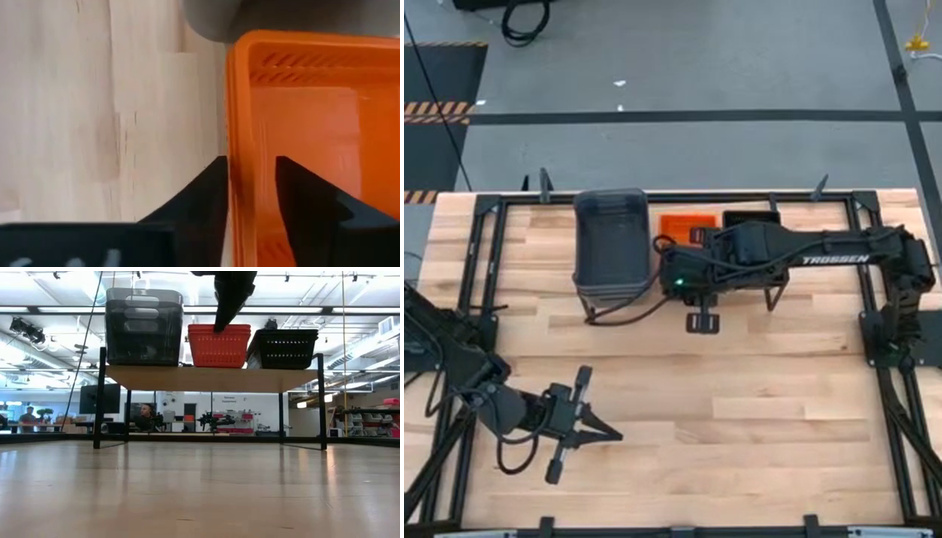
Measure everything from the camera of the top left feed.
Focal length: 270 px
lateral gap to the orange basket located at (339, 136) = Right by 0.067m.
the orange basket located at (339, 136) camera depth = 0.189m.
